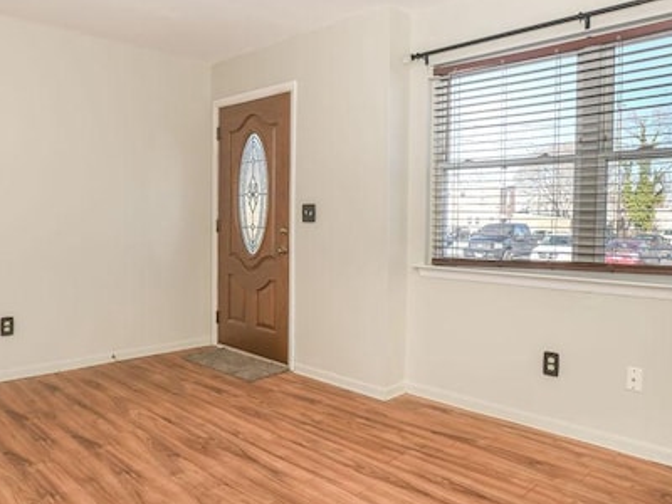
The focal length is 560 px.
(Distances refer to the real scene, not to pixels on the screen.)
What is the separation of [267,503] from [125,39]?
3.37 metres

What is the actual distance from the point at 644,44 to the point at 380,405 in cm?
234

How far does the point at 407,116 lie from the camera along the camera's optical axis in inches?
141

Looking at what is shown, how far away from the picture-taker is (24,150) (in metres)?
3.62

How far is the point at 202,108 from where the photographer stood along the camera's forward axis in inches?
183

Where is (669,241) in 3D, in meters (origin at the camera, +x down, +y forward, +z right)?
(-0.05, 2.68, 1.52)

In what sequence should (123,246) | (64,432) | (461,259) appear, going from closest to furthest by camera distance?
(64,432) → (461,259) → (123,246)

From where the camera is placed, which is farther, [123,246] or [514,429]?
[123,246]

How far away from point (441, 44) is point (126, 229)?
2.61 meters

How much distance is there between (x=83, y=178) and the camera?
3.92 metres

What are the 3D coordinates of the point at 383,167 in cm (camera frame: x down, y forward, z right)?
(-52, 345, 29)

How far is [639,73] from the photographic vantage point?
8.98ft

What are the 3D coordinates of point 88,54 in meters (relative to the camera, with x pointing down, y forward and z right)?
(-1.43, 3.90, -1.80)

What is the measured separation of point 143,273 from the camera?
4312mm

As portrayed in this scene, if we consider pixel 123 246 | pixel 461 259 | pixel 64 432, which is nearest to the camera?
pixel 64 432

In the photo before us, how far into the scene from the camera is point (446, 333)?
3.48 m

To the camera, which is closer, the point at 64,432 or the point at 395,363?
the point at 64,432

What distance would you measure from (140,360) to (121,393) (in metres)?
0.80

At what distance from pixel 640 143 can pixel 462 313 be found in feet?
4.24

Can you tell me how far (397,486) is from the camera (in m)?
2.41

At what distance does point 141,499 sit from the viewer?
7.21 feet

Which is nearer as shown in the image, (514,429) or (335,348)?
(514,429)

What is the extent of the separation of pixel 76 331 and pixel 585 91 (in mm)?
3601
